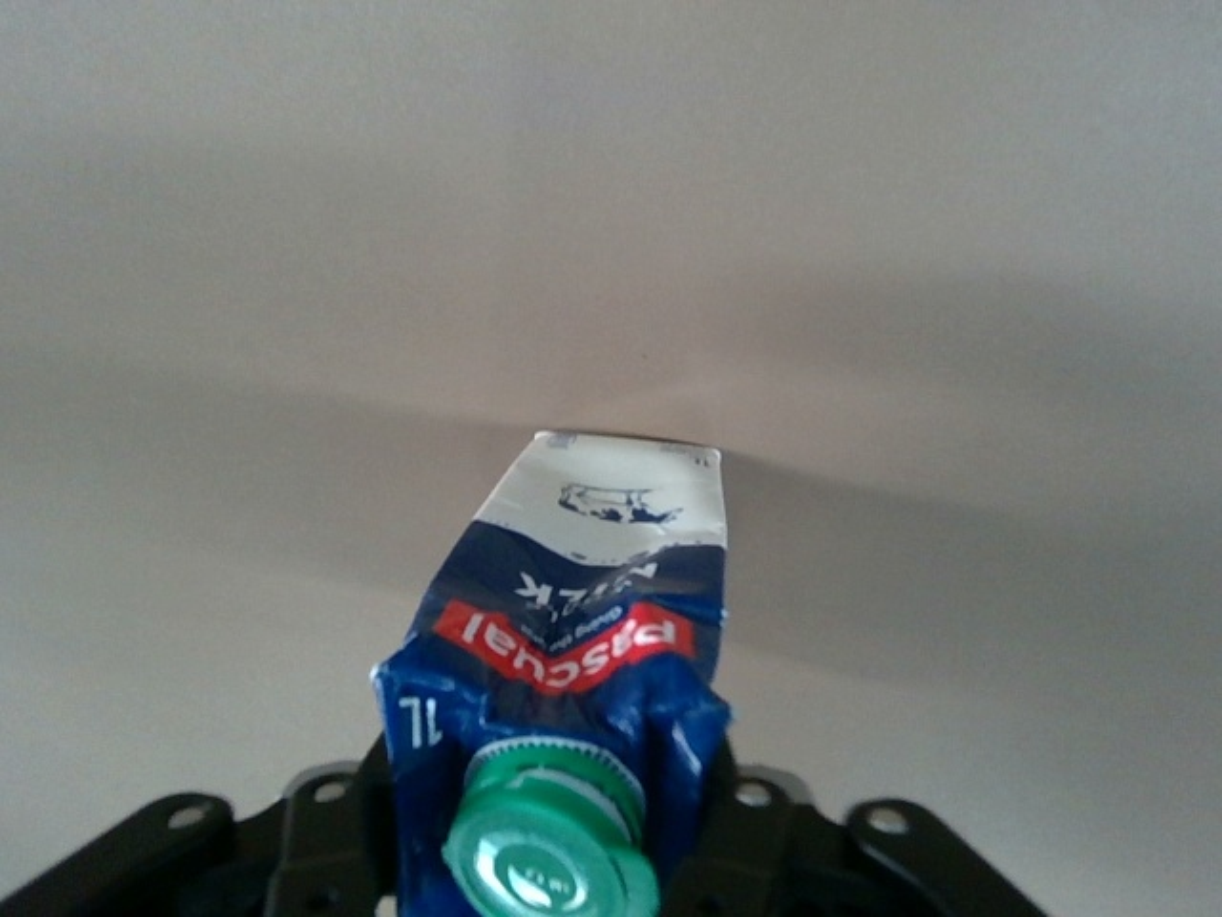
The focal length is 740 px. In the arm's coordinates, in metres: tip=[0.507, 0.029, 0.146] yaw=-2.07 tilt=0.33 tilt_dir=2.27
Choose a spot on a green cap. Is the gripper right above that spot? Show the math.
Green cap: at (556, 849)
Spot straight below the gripper: (629, 462)
Error right in the picture ≈ 0.008 m (as if seen from straight overhead; perspective puts the point's pixel left of the landing spot)
Error up in the picture ≈ 0.026 m (as if seen from straight overhead; perspective puts the point's pixel below the landing spot)
Picture right, in the arm's axes = (cos(yaw), sin(yaw)) = (cos(-2.07), sin(-2.07)) = (-0.479, -0.878)
Picture up, in the arm's axes = (-sin(yaw), cos(yaw)) = (0.878, -0.479)
Move = error right * picture right + error up * picture up = 0.008 * (-0.479, -0.878) + 0.026 * (0.878, -0.479) = (0.019, -0.019) m
Goal = tip + move = (0.507, 0.029) + (0.019, -0.019) = (0.526, 0.010) m
Distance to move = sqrt(0.019^2 + (-0.019)^2) = 0.027 m
Lined up (within 0.02 m)? 0.027 >= 0.02, so no
